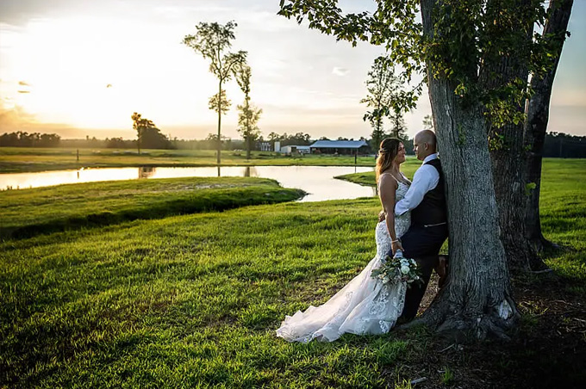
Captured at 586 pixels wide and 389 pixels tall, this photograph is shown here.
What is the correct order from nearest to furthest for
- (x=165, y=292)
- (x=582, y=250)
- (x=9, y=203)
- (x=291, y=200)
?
1. (x=165, y=292)
2. (x=582, y=250)
3. (x=9, y=203)
4. (x=291, y=200)

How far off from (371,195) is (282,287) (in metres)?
18.9

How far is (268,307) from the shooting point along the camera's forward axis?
20.1 ft

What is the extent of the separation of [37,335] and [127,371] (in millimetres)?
1957

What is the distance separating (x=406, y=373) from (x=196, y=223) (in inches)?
434

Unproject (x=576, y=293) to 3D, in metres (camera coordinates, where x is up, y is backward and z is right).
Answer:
(-1.47, -5.96, 4.24)

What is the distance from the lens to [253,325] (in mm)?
5602

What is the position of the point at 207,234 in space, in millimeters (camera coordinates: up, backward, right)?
(-1189, -11852, -2544)

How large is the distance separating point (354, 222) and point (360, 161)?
6154 centimetres

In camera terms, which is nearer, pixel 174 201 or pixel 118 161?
pixel 174 201

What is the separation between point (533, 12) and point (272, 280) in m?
5.63

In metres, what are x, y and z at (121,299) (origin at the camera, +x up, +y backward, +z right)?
(-1.76, -6.66, -2.86)

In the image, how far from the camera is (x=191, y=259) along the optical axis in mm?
9148

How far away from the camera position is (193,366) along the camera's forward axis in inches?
174

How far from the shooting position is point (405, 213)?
17.1ft

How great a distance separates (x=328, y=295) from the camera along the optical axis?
663 centimetres

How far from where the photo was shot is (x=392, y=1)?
543 centimetres

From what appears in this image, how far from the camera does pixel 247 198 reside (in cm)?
2242

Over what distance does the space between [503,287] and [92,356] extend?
5.03 metres

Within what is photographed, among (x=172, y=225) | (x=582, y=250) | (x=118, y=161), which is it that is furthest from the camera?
(x=118, y=161)

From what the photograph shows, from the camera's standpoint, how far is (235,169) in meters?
51.1

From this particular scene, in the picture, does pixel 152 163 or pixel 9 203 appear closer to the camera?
pixel 9 203
